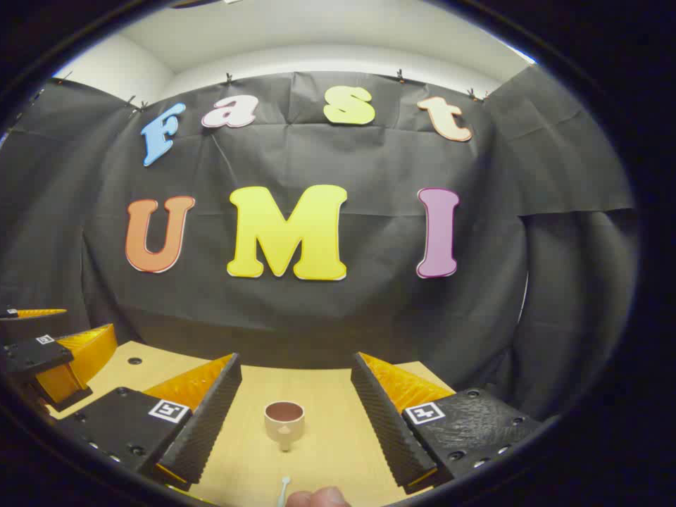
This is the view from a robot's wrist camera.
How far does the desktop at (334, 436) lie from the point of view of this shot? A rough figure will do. 32 cm.
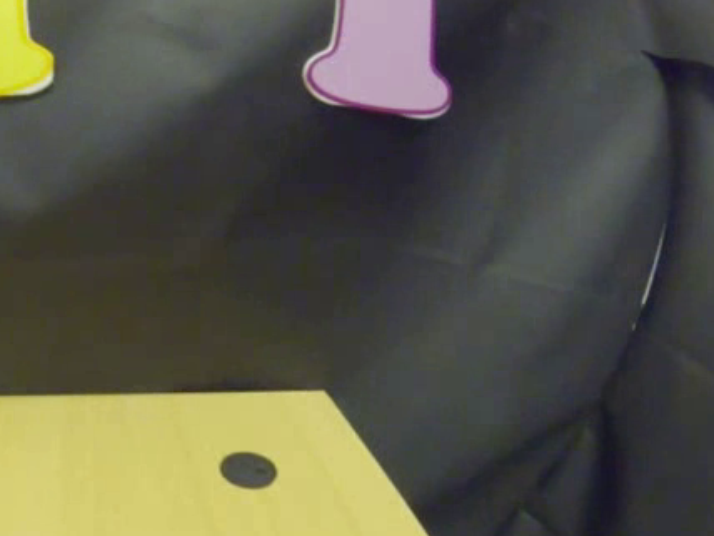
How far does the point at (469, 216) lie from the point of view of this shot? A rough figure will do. 57 cm.
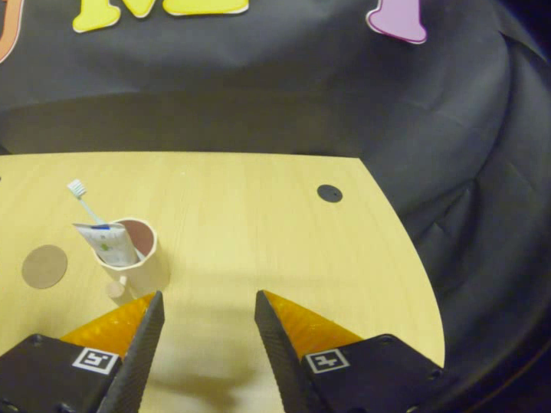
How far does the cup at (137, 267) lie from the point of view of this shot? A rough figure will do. 21 cm.
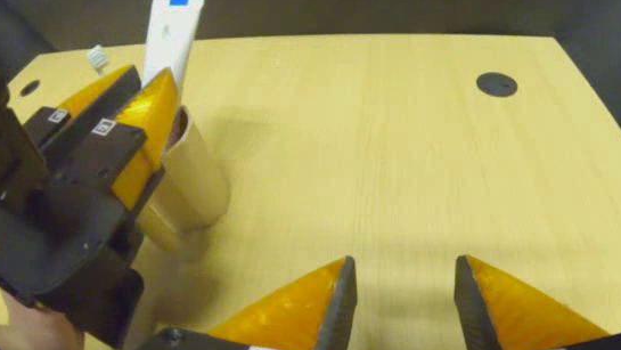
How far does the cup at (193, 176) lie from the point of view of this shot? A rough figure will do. 29 cm.
